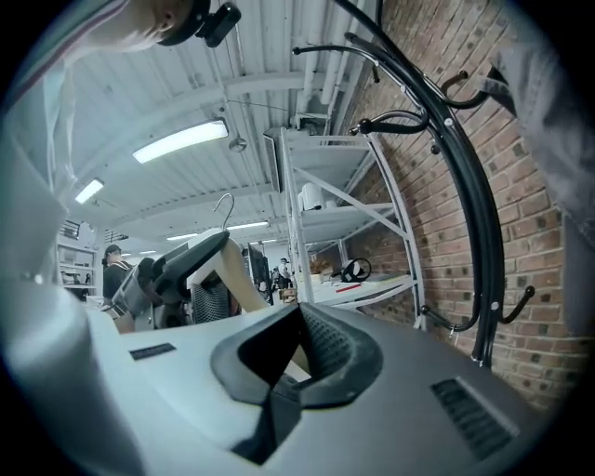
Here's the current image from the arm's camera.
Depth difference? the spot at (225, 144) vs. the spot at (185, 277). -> 57.5 inches.
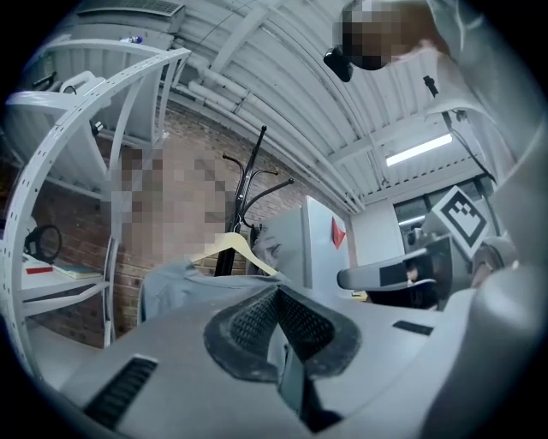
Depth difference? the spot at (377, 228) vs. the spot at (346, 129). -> 49.4 inches.
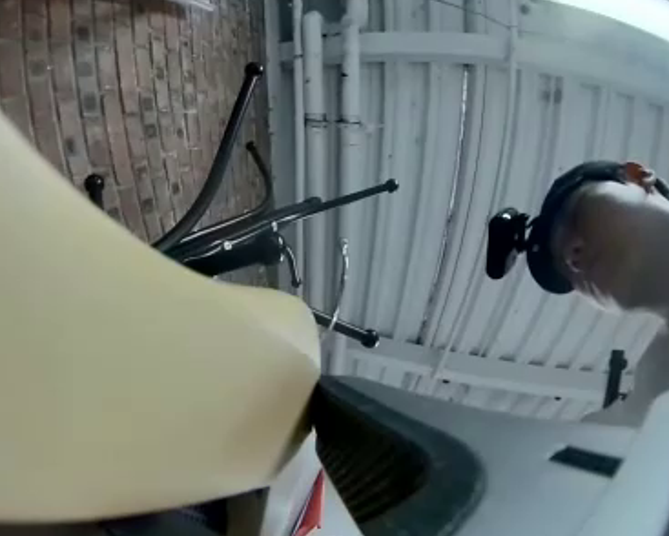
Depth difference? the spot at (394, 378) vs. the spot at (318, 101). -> 49.6 inches.
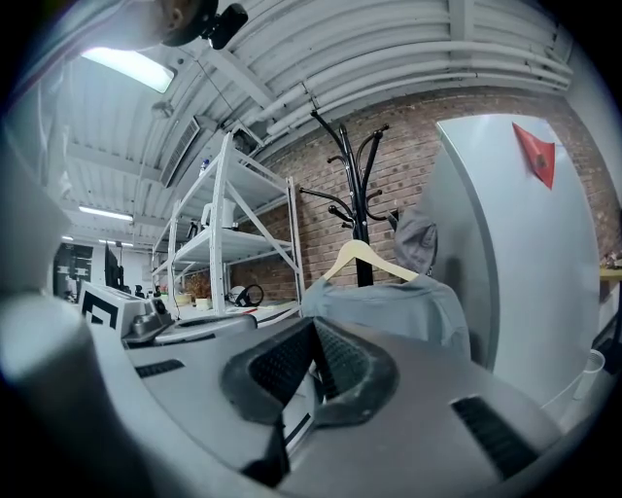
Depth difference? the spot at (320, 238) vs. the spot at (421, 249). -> 28.7 inches.
